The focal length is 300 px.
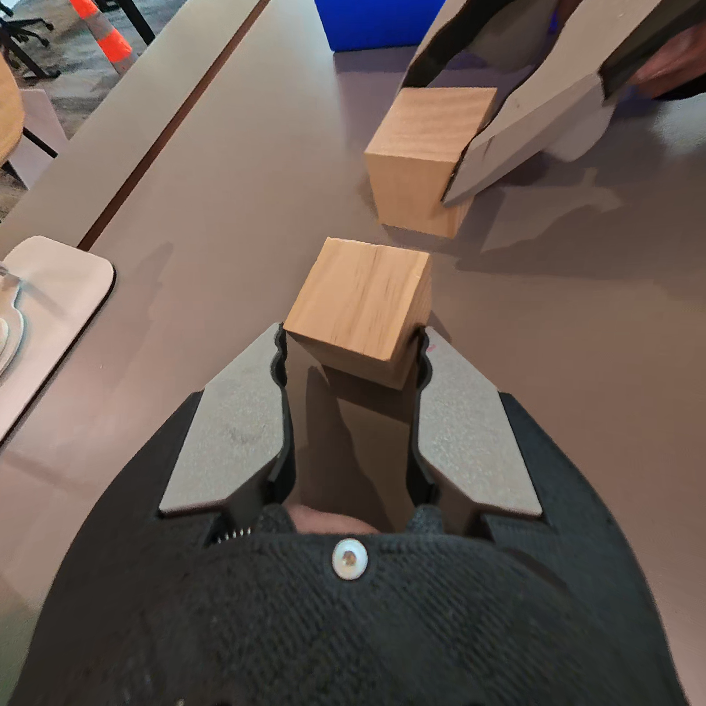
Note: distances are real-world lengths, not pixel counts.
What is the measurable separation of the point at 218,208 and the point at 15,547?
0.879 feet

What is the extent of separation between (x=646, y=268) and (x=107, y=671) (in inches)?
8.84

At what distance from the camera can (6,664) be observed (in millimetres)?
159

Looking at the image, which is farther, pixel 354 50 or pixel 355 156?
pixel 354 50

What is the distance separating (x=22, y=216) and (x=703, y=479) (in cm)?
58.2

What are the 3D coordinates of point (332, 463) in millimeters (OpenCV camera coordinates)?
(-10, 57, 153)

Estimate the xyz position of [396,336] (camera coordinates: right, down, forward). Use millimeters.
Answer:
(17, -6, 115)

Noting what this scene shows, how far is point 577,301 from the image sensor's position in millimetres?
150

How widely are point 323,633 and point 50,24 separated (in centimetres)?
586.0

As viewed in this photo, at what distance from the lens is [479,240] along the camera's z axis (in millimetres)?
176

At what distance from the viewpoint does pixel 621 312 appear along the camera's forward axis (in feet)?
0.47

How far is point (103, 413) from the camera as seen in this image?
203mm

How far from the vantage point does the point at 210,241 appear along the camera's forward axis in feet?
0.78

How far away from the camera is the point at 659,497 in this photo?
116 mm

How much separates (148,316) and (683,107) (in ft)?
1.21

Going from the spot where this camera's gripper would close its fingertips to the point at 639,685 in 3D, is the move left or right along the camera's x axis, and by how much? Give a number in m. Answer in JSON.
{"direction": "right", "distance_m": 0.040}

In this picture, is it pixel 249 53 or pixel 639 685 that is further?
pixel 249 53

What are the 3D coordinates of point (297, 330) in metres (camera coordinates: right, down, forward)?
(-0.024, -0.010, 0.126)

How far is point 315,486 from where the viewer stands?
0.495 feet

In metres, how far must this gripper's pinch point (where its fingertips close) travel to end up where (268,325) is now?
0.07

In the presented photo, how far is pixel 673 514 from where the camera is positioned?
0.11 metres

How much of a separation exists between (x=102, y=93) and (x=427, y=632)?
145.21 inches

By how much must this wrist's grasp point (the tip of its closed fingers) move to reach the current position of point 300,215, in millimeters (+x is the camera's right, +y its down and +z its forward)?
(-39, -89, 69)

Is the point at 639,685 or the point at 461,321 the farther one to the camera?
the point at 461,321

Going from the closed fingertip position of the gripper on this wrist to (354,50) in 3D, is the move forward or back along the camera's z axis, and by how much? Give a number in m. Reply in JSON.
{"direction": "forward", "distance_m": 0.127}

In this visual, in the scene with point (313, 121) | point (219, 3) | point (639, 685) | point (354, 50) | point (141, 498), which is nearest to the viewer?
point (639, 685)

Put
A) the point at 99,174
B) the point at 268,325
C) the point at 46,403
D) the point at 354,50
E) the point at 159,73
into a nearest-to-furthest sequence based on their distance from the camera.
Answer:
the point at 268,325
the point at 46,403
the point at 354,50
the point at 99,174
the point at 159,73
